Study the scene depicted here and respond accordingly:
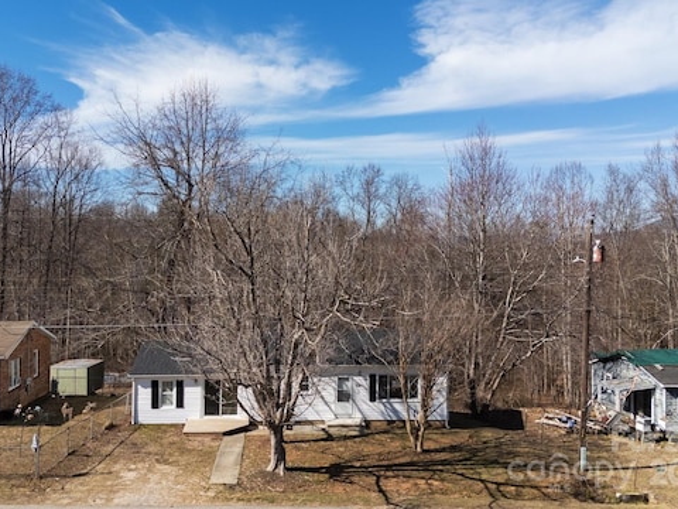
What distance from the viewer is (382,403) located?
76.9 feet

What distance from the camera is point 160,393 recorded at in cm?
2255

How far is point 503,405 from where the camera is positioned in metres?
29.7

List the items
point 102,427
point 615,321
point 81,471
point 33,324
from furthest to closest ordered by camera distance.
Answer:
point 615,321 > point 33,324 > point 102,427 > point 81,471

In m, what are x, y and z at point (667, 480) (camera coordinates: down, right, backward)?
(6.35, 9.23, -17.67)

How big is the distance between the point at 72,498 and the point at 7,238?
27.4 m

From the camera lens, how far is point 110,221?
38757mm

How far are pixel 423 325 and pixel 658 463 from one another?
8294 mm

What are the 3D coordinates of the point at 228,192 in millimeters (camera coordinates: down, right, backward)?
(-2017, -3648, -19779)

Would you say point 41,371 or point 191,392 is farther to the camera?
point 41,371

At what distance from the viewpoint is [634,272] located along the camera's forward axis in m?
37.5

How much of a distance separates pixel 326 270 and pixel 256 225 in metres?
2.36

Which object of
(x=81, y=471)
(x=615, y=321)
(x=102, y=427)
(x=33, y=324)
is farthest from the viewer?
(x=615, y=321)

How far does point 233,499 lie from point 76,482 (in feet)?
14.0

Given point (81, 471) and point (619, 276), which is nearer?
point (81, 471)

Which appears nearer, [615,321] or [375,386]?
[375,386]

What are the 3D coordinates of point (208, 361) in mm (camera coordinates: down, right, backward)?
(2906, -3563, -16372)

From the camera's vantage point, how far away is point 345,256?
17.2 metres

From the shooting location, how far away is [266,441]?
2033 centimetres

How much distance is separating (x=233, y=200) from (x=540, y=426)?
1513 cm

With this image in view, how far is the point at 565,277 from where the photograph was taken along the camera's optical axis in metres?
29.5

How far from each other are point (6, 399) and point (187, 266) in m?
9.14

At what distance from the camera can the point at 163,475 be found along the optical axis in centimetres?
1621
